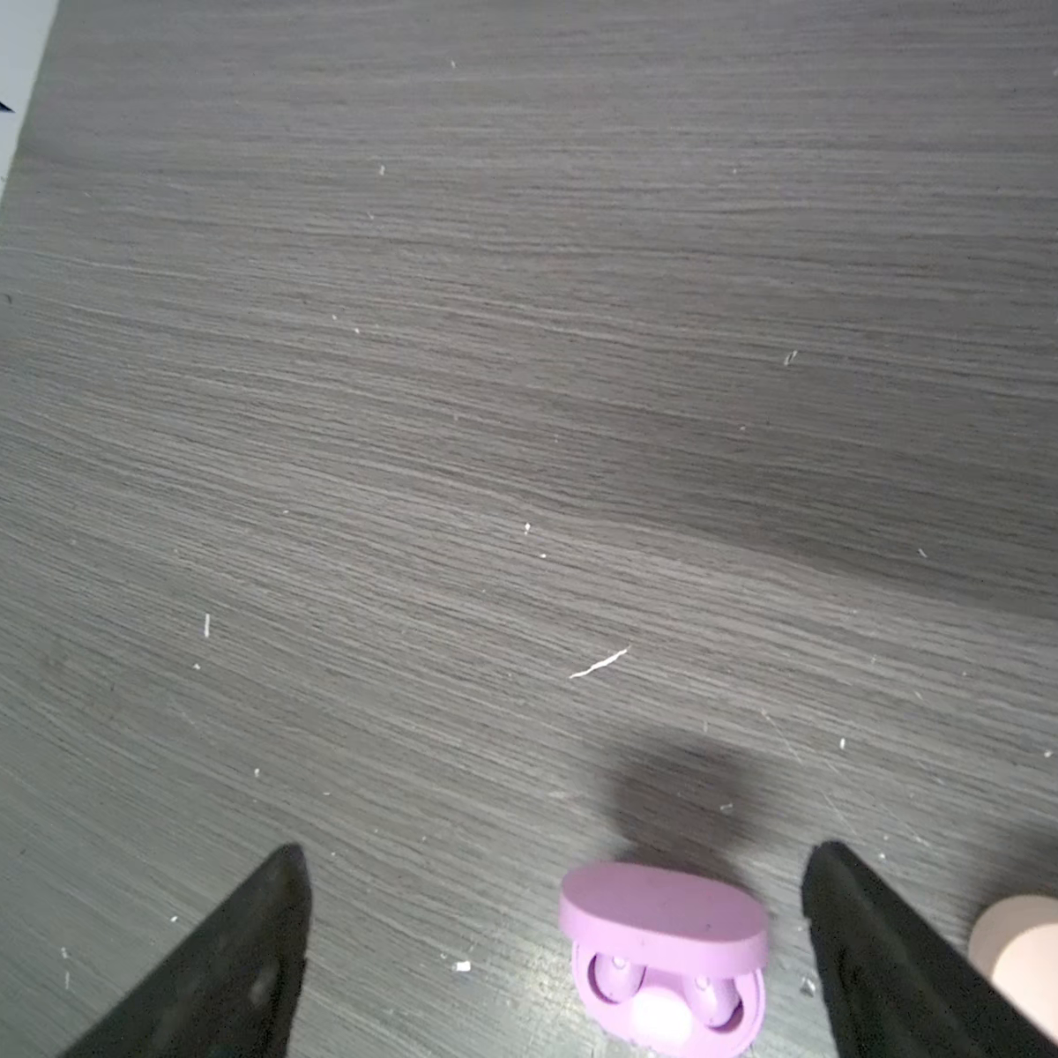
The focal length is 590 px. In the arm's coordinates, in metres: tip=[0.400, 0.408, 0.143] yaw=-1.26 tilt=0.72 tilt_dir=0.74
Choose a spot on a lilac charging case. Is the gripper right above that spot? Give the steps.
Lilac charging case: at (665, 962)
Spot straight below the gripper: (680, 750)
Offset right in the image ≈ 0.003 m
Offset up in the image ≈ -0.041 m
Image right, in the arm's axes = (cos(yaw), sin(yaw)) = (cos(-1.26), sin(-1.26)) = (0.306, -0.952)
Image up, in the arm's axes = (-sin(yaw), cos(yaw)) = (0.952, 0.306)
Move = offset right × image right + offset up × image up = 0.003 × (0.306, -0.952) + (-0.041) × (0.952, 0.306) = (-0.038, -0.015) m
New position = tip + move = (0.400, 0.408) + (-0.038, -0.015) = (0.362, 0.393) m
Length of the move = √((-0.038)² + (-0.015)²) = 0.041 m
Lined up (within 0.02 m)? 0.041 ≥ 0.02, so no
